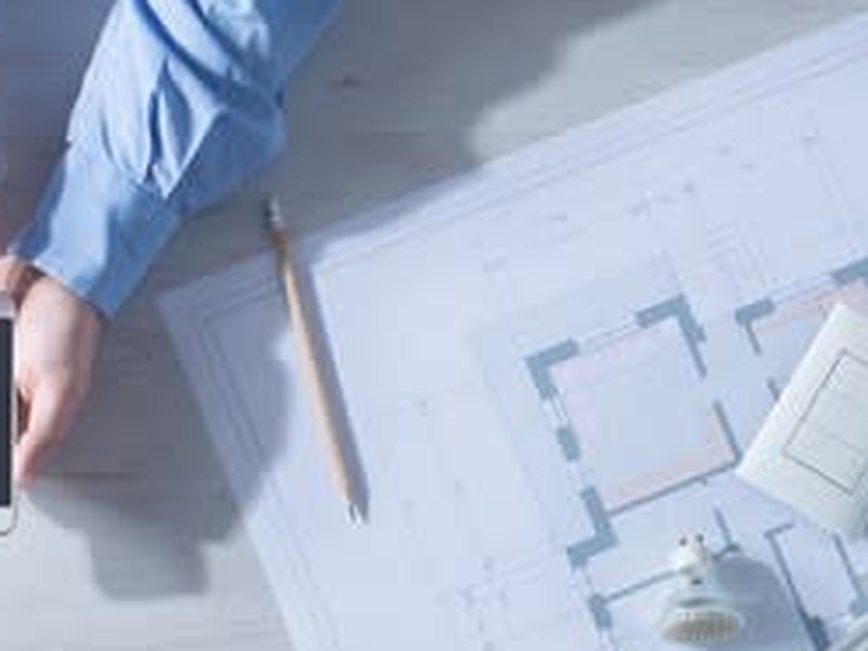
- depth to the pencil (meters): 1.57
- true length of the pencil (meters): 0.19
